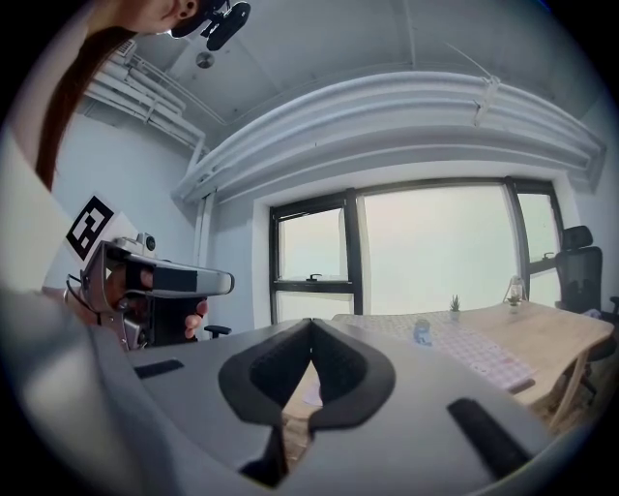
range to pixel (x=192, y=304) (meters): 0.127
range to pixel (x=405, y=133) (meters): 0.831
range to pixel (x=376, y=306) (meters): 1.168
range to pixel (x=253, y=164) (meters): 1.085
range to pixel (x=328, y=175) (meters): 1.110
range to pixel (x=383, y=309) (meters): 1.139
